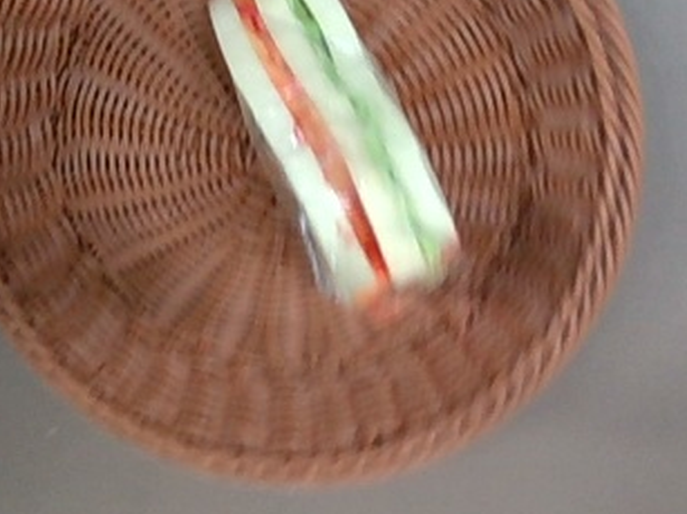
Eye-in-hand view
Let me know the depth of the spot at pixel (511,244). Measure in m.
Its depth is about 0.409 metres.
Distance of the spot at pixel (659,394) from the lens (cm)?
It's 44.4 centimetres away.
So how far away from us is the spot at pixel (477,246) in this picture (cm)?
Somewhere near 41.0 centimetres.
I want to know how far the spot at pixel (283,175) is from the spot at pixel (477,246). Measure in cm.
Best guess: 12.5 centimetres.
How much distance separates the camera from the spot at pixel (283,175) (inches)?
12.7 inches from the camera.
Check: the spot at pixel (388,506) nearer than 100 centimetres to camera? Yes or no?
Yes.
